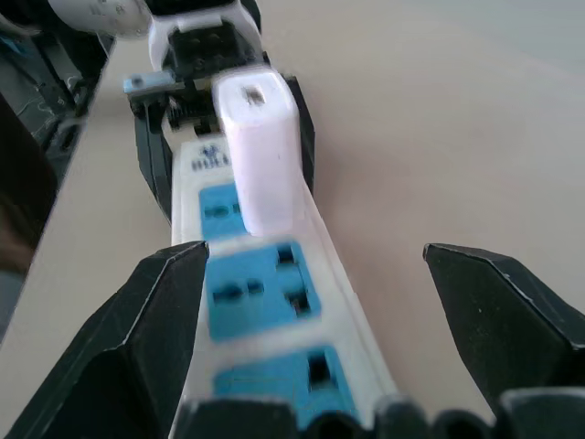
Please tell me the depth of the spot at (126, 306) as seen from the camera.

Approximately 0.063 metres

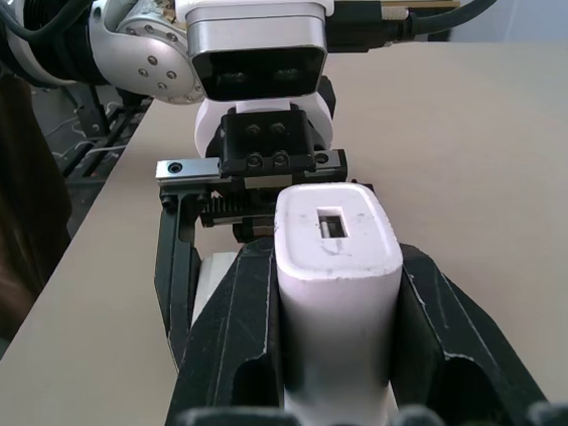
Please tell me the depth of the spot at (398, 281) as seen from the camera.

Approximately 0.070 metres

